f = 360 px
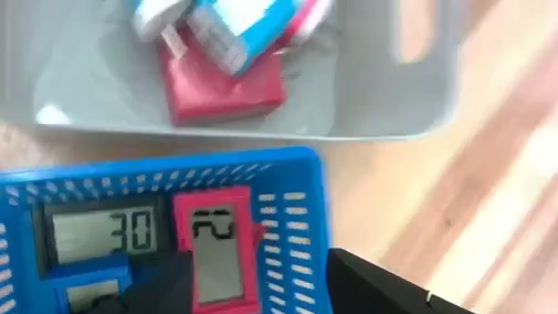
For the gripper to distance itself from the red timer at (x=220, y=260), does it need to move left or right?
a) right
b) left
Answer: a
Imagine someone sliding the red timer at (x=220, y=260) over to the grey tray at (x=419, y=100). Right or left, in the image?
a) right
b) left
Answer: a
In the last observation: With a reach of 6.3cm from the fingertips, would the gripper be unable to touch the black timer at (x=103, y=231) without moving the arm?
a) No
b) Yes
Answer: b
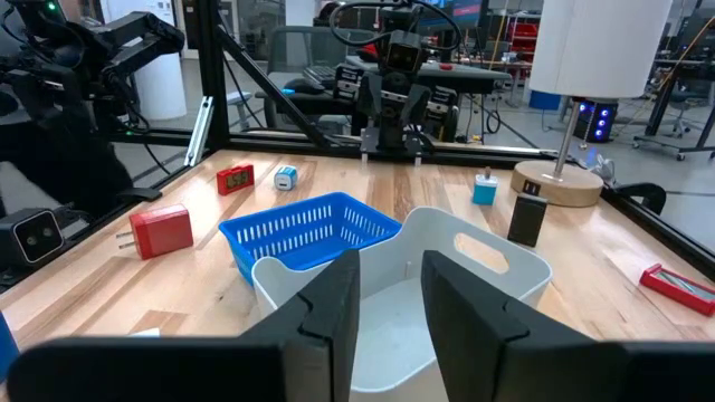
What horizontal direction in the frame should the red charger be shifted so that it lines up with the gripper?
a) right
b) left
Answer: a
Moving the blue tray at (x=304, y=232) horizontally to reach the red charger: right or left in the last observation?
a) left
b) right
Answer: a
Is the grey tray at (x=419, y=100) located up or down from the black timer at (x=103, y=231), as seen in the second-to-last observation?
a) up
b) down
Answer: a
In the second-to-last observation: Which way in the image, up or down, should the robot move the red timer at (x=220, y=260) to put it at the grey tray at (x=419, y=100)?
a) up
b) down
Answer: a
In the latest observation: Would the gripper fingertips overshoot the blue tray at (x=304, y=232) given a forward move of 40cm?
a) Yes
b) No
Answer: a
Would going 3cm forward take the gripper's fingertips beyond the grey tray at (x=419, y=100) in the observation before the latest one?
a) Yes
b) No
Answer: b
